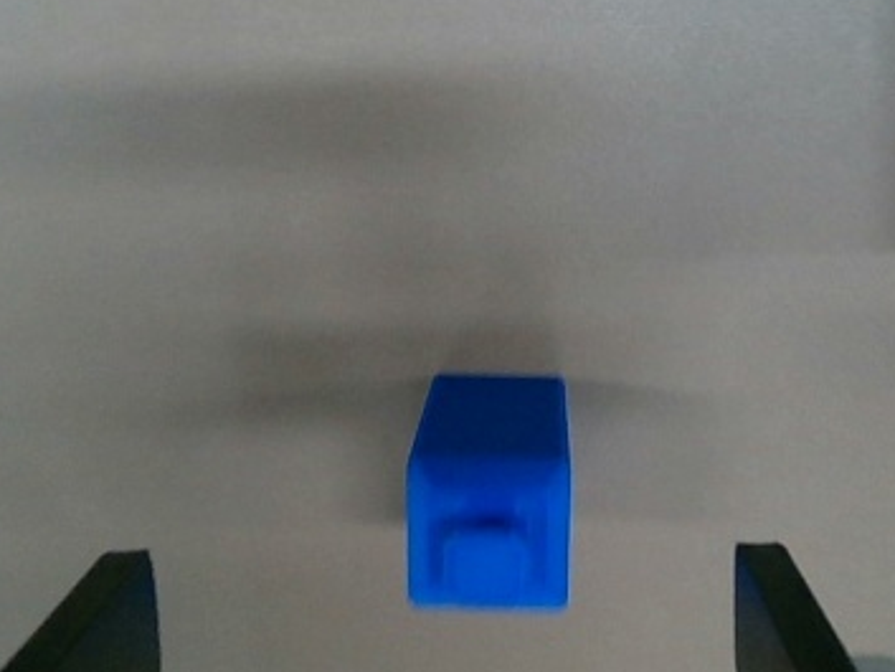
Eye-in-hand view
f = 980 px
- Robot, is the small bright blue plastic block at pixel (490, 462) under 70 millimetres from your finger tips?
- no
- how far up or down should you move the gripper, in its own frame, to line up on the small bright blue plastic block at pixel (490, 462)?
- 33 millimetres down
